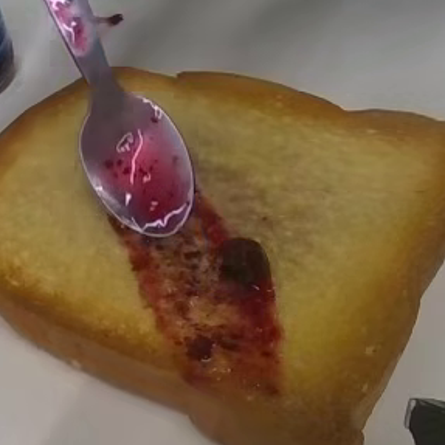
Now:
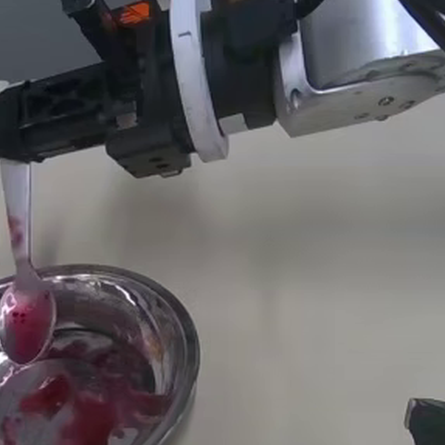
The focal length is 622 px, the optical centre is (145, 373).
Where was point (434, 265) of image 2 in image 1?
out of view
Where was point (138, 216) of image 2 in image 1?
out of view
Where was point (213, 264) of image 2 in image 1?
out of view
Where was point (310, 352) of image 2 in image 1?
out of view
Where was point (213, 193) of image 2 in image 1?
out of view
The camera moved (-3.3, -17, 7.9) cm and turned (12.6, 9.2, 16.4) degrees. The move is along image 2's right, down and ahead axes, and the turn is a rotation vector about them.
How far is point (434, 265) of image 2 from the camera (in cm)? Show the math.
In image 1: out of view, so can't triangulate
Depth by eye ≈ 29.5 cm
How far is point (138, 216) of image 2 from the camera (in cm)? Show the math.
In image 1: out of view, so can't triangulate
Depth by eye ≈ 36.8 cm
